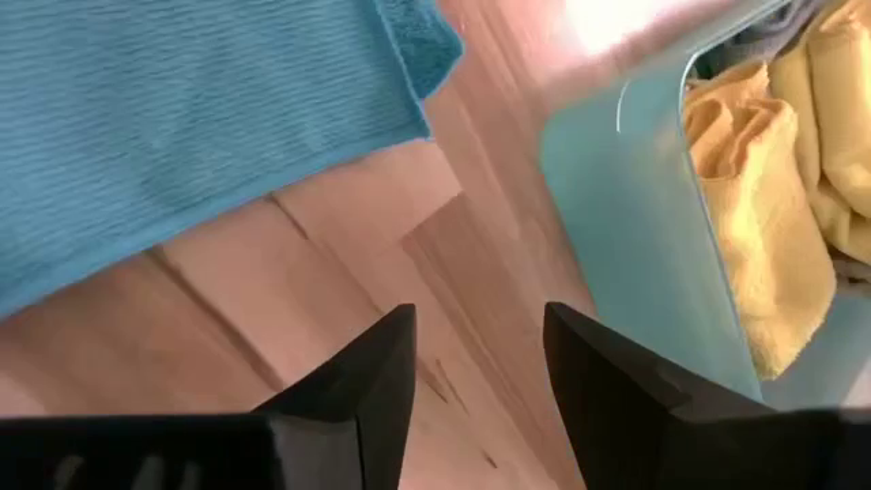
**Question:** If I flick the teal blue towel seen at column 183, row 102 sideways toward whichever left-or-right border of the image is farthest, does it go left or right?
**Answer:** Right.

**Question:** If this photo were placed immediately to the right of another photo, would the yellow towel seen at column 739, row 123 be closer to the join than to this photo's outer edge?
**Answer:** No.

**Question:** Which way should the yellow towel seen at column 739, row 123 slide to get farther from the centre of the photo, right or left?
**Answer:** Right.

